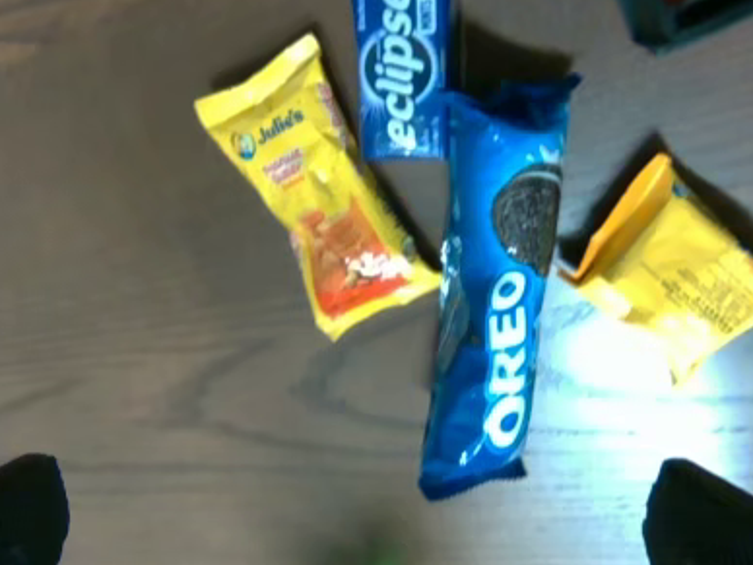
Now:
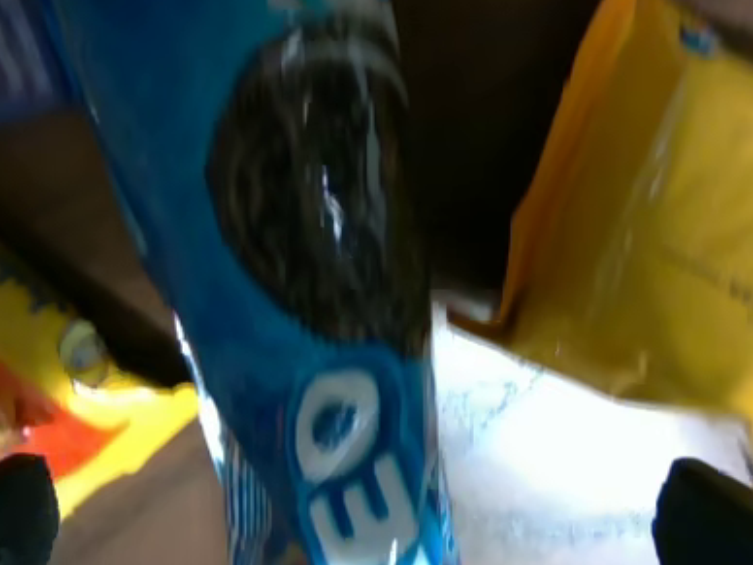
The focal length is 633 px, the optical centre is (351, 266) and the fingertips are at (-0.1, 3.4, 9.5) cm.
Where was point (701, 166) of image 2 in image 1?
[664, 236]
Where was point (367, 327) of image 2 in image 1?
[528, 260]
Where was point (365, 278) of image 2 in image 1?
[531, 245]
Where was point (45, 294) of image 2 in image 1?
[399, 221]
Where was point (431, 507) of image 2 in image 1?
[532, 335]
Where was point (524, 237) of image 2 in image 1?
[595, 248]
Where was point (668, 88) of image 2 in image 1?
[662, 206]
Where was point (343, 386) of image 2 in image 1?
[514, 278]
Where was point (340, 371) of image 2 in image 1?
[515, 272]
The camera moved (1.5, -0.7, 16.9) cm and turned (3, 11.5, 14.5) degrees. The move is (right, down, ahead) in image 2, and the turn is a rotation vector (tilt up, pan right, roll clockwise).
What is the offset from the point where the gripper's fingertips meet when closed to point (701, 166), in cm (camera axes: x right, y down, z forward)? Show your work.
In image 1: (664, 236)
Lens distortion: small
Corrected for the turn = (664, 236) rotated by (-3, -11.5, -14.5) degrees = (507, 214)
Disparity in x = 507 − 701 = -194 px
Pixels from centre = 507 − 351 = 156 px
Depth = (focal length × move right − pixels from centre × move ahead) / disparity = (633 × 1.5 − 156 × 16.9) / (-194) = (949.5 − 2636.4) / (-194) = -1686.9 / (-194) = 8.7 cm
Right of the camera = (x − centre x) × depth / focal length = (701 − 351) × 8.7 / 633 = 4.8 cm
Down from the camera = (y − centre y) × depth / focal length = (166 − 266) × 8.7 / 633 = -1.4 cm
From the fingertips = (right, down, depth) − fingertips = (4.8, -1.4, 8.7) − (-0.1, 3.4, 9.5) = (4.9, -4.8, -0.8) cm
Would closing now pinch that exact spot? no
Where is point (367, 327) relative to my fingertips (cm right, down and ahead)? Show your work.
In image 1: (528, 260)
Lens distortion: small
Corrected for the turn = (528, 260) rotated by (-3, -11.5, -14.5) degrees = (395, 266)
Disparity in y = 266 − 327 = -61 px
Pixels from centre = 266 − 266 = 0 px
Depth = (focal length × move down − pixels from centre × move ahead) / disparity = (633 × (-0.7) − 0 × 16.9) / (-61) = (-443.1 − 0) / (-61) = -443.1 / (-61) = 7.3 cm
Right of the camera = (x − centre x) × depth / focal length = (367 − 351) × 7.3 / 633 = 0.2 cm
Down from the camera = (y − centre y) × depth / focal length = (327 − 266) × 7.3 / 633 = 0.7 cm
From the fingertips = (right, down, depth) − fingertips = (0.2, 0.7, 7.3) − (-0.1, 3.4, 9.5) = (0.3, -2.7, -2.2) cm
Would closing now pinch that exact spot? no
